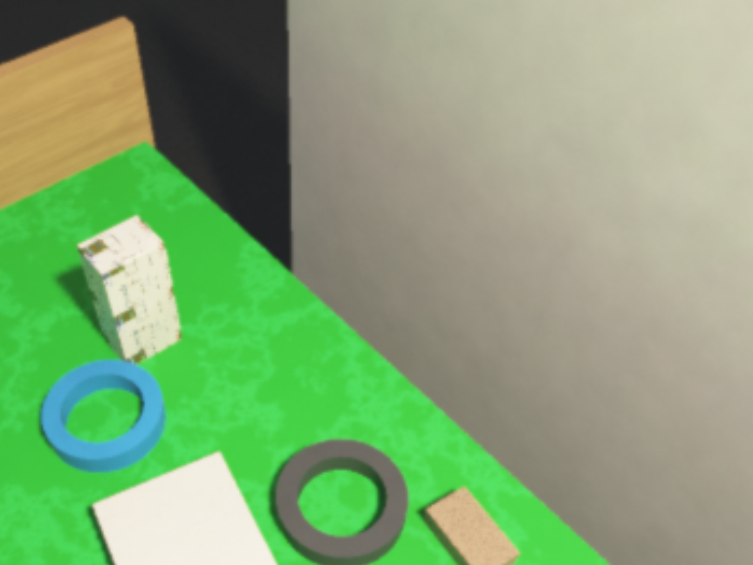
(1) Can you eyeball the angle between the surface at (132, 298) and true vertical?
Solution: 0 degrees.
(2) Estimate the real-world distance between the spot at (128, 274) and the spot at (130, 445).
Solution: 15 centimeters.
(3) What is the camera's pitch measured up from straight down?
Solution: 43 degrees.
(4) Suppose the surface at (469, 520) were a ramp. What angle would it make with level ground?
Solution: 0 degrees.
